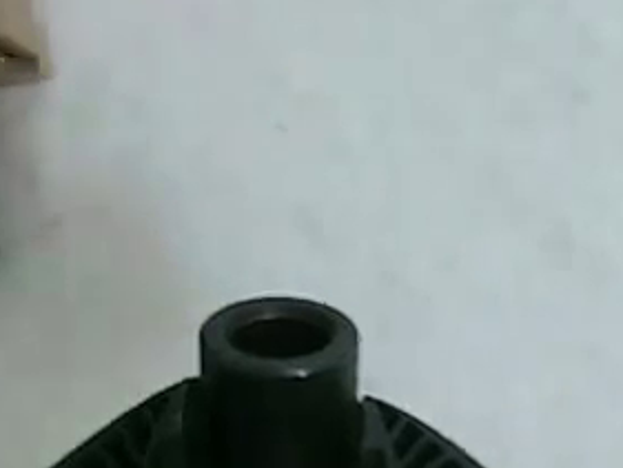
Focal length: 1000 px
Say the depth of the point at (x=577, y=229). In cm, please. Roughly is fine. 17 centimeters
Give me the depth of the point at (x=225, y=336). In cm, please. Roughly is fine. 12 centimeters
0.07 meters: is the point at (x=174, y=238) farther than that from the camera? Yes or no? Yes
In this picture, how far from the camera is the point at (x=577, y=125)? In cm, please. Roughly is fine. 16 centimeters
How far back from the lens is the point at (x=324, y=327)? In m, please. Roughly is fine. 0.12 meters
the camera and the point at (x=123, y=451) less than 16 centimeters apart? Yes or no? Yes
